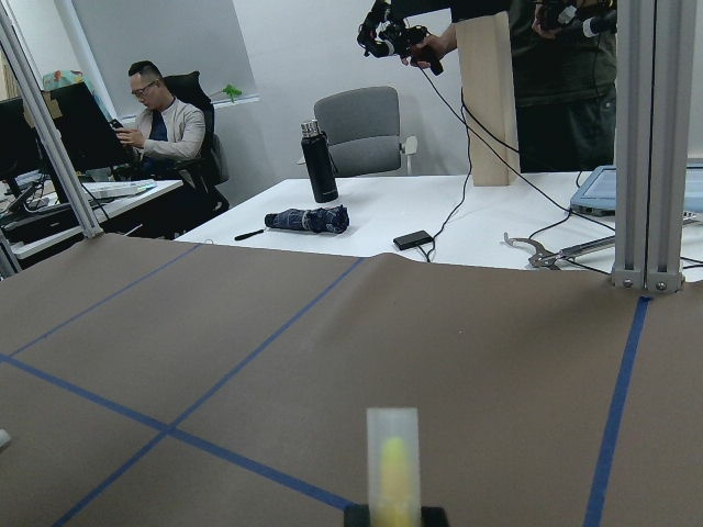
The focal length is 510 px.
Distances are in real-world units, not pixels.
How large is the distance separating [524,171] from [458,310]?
1.094 m

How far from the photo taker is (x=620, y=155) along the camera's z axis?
0.527 meters

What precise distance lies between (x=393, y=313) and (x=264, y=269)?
0.965ft

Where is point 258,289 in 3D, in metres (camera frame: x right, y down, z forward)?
(-0.144, 0.043, 0.782)

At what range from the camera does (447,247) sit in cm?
102.4

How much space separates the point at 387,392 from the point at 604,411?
195mm

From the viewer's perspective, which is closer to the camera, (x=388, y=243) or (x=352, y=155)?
(x=388, y=243)

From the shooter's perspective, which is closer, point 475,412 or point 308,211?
point 475,412

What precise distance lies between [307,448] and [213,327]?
0.973ft

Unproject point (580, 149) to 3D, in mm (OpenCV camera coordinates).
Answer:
(669, -327, 1481)

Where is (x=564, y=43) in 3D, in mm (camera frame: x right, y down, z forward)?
(576, -592, 1371)

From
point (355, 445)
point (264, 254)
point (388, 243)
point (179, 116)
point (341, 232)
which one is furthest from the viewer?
point (179, 116)

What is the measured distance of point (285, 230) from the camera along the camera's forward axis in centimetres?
131.5

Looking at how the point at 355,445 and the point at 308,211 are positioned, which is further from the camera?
the point at 308,211

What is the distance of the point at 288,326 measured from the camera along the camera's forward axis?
66.5 centimetres

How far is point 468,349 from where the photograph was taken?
21.27 inches

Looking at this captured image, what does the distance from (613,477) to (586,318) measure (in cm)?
20.8

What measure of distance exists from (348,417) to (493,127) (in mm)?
943

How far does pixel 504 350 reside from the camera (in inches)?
20.76

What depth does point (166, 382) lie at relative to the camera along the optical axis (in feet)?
1.990

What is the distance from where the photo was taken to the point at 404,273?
28.68 inches

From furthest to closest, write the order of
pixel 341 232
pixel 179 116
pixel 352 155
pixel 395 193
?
pixel 179 116, pixel 352 155, pixel 395 193, pixel 341 232

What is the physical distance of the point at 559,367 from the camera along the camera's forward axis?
48.6 centimetres
